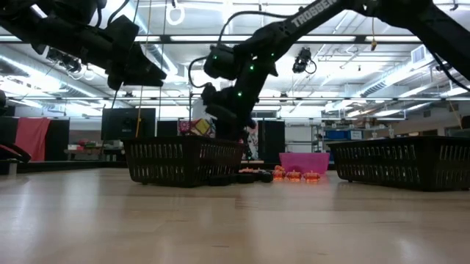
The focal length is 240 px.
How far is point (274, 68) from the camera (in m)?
0.480
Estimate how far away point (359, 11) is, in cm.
49.2
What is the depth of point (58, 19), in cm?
39.7
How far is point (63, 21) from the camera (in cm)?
40.1
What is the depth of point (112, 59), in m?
0.433
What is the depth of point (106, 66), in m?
0.438
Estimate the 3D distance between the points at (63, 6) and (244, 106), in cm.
36.2
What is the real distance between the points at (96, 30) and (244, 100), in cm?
29.9
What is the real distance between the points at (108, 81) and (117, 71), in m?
0.050
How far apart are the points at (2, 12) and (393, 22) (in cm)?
67.4
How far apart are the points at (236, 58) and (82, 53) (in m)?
0.280
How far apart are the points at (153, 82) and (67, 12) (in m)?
0.181
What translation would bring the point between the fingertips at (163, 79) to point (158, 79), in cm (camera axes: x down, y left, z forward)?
-0.2, 1.3, 1.1
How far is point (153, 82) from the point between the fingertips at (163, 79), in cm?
2.4
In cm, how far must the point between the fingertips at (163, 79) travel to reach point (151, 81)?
2.6
